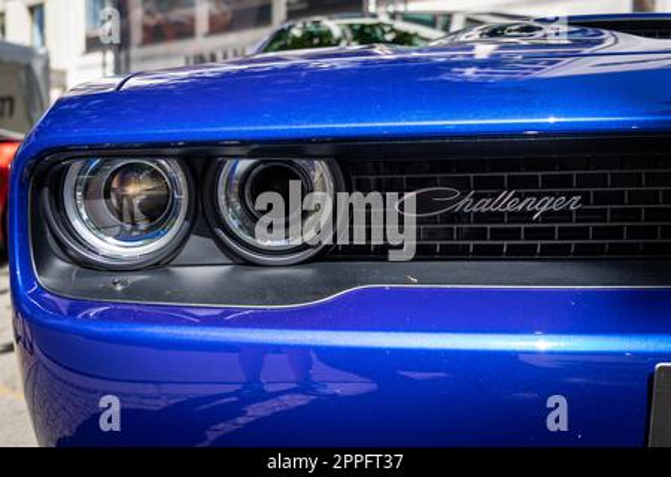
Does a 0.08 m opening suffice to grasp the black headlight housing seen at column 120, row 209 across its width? no
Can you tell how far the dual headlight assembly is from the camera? 1.31 m
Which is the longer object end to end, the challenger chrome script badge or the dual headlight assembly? the dual headlight assembly
